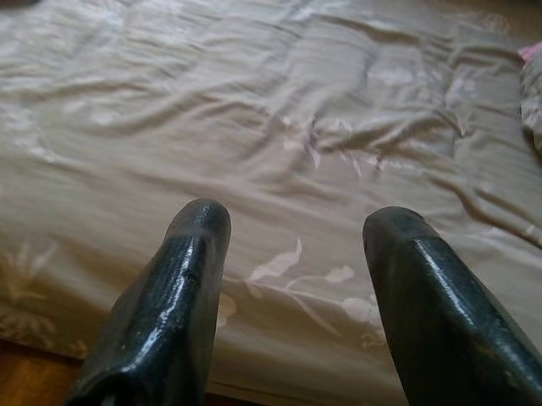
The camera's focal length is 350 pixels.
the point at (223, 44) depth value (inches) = 21.8
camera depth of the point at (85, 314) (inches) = 13.0
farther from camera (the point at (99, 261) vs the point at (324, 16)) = point at (324, 16)
